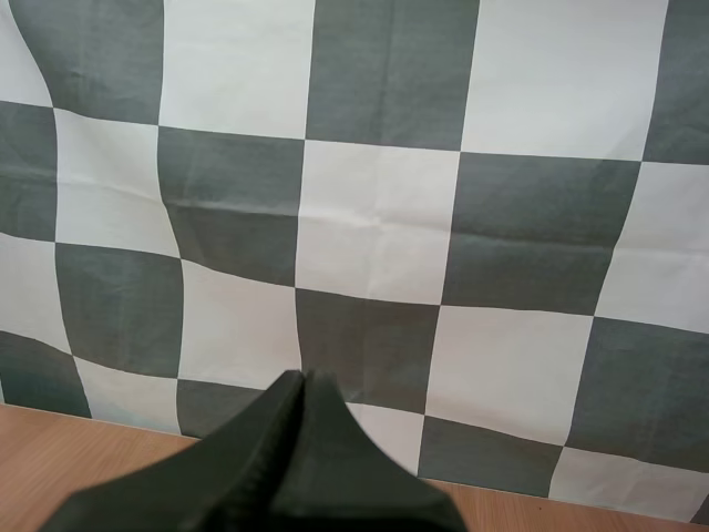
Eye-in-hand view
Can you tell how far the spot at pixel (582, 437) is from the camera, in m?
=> 0.468 m.
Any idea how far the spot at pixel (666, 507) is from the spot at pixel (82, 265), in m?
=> 0.738 m.
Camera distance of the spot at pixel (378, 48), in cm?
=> 40.7 cm.
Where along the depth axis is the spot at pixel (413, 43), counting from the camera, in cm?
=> 40.2 cm.
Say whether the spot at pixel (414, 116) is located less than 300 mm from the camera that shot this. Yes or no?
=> No.
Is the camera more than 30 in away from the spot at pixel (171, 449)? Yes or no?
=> No.
